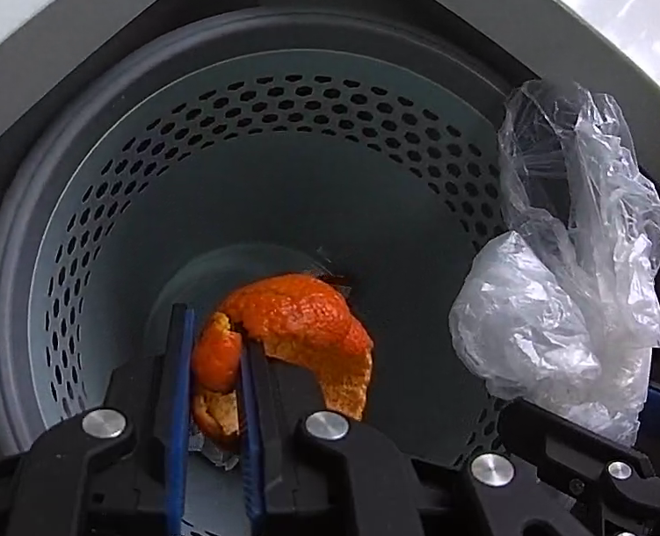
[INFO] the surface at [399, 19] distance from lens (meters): 0.233
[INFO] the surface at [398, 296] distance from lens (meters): 0.393
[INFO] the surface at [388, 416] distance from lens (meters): 0.357
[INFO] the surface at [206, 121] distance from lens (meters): 0.258
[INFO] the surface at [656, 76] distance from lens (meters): 0.177
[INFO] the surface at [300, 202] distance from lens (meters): 0.366
